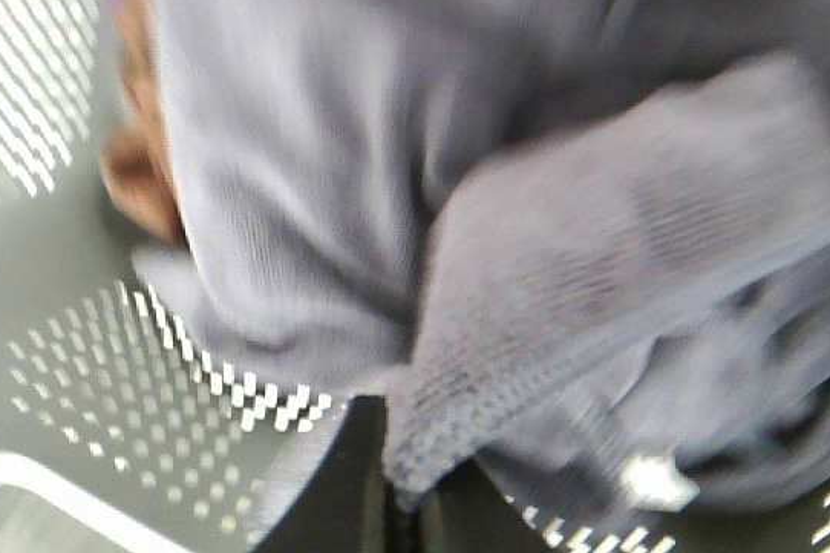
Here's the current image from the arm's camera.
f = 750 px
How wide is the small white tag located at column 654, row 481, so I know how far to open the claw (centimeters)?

3 cm

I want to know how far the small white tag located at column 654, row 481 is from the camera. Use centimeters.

29 cm

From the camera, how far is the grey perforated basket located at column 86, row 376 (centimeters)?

29 cm

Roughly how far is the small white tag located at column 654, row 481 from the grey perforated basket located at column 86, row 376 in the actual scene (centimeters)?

22 cm

